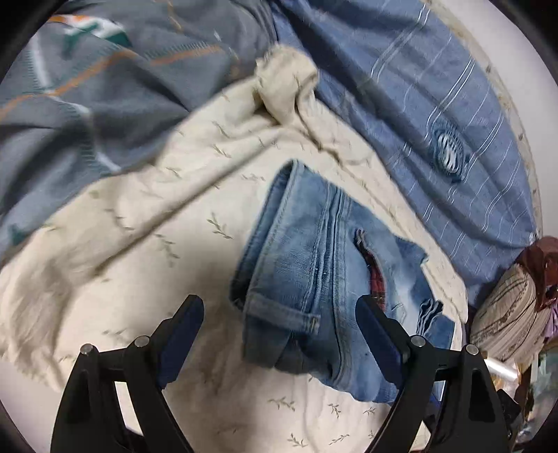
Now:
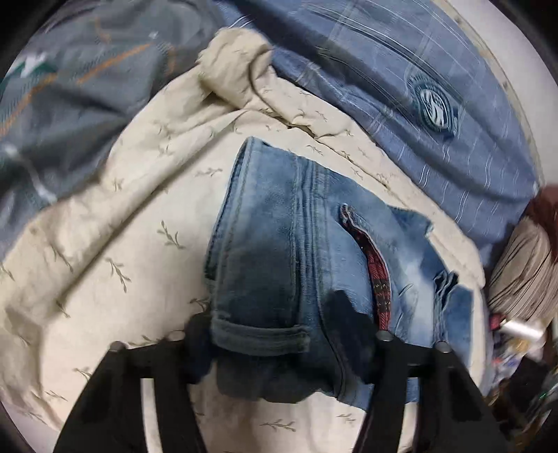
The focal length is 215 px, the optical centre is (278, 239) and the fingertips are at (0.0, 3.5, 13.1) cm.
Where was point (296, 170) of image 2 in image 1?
[327, 195]
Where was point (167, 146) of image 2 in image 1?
[223, 148]
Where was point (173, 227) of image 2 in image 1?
[221, 219]
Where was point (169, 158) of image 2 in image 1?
[225, 160]
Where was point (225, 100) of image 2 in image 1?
[271, 115]
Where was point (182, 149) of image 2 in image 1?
[236, 154]
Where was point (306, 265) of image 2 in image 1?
[324, 272]
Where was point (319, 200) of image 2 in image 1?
[342, 223]
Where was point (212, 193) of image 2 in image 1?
[254, 197]
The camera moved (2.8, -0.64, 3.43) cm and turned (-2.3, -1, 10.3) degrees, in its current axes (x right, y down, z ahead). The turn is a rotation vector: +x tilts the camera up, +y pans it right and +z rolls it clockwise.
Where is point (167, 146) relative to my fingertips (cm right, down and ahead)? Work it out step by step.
Same point in image 1: (223, 148)
Lens distortion: too large to triangulate
Depth by eye ≈ 14.9 cm
Right of the camera ≈ -9.2 cm
Down from the camera ≈ -7.7 cm
Offset = (right, down, depth) - fingertips = (-9.2, -7.7, 14.9) - (0.0, 3.5, 13.1) = (-9.2, -11.2, 1.8) cm
Between the fingers? no
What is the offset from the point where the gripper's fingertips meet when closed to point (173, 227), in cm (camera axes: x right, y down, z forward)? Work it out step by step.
Same point in image 1: (221, 219)
Lens distortion: too large to triangulate
Depth by eye ≈ 14.1 cm
Right of the camera ≈ -7.5 cm
Down from the camera ≈ -0.9 cm
Offset = (right, down, depth) - fingertips = (-7.5, -0.9, 14.1) - (0.0, 3.5, 13.1) = (-7.5, -4.4, 1.0) cm
Between the fingers? no
